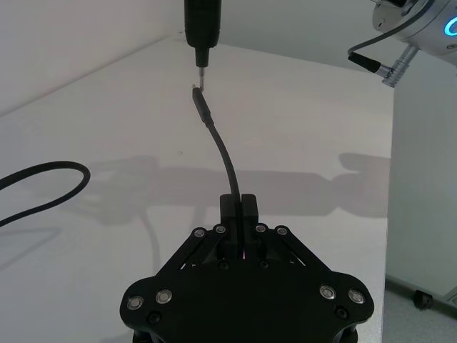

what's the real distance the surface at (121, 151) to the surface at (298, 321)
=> Around 31.2 centimeters
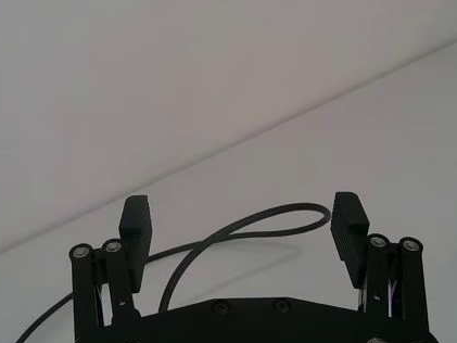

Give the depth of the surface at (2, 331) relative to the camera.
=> Around 34.5 centimeters
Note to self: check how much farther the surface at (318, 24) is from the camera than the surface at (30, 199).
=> Around 10.7 centimeters
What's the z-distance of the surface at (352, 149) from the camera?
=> Around 46.0 centimeters
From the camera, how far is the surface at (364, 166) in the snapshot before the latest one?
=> Around 33.2 centimeters
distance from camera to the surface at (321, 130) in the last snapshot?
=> Around 51.7 centimeters
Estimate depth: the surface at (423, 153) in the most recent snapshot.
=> Around 41.4 centimeters
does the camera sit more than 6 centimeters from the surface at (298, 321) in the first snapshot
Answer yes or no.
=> Yes
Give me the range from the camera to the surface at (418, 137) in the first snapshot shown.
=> Around 63.3 centimeters
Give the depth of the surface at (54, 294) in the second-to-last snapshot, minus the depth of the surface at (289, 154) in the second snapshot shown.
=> -27.5 centimeters
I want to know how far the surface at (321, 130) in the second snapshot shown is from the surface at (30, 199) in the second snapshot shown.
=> Around 33.2 centimeters
